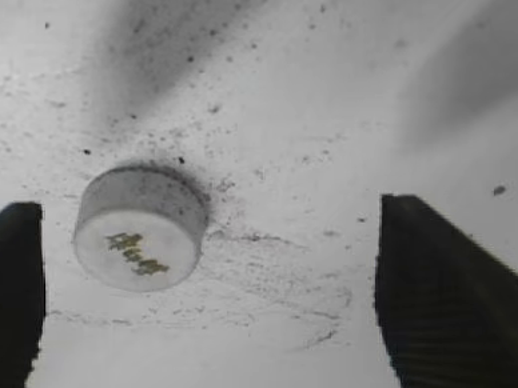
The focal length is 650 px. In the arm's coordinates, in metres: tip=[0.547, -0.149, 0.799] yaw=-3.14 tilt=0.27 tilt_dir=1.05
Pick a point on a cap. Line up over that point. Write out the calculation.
Cap: pixel (139, 227)
Spot straight below the gripper: (227, 159)
Gap right in the picture ≈ -0.018 m
Gap up in the picture ≈ -0.011 m
Picture right, in the arm's axes = (cos(yaw), sin(yaw)) = (cos(-3.14), sin(-3.14)) = (-1.000, -0.002)
Picture up, in the arm's axes = (-sin(yaw), cos(yaw)) = (0.002, -1.000)
Move = gap right * picture right + gap up * picture up = -0.018 * (-1.000, -0.002) + (-0.011) * (0.002, -1.000) = (0.018, 0.011) m
Target = tip + move = (0.547, -0.149) + (0.018, 0.011) = (0.565, -0.138) m
Distance to move = sqrt(0.018^2 + 0.011^2) = 0.021 m
Lined up before moving (within 0.02 m)? 0.021 >= 0.02, so no
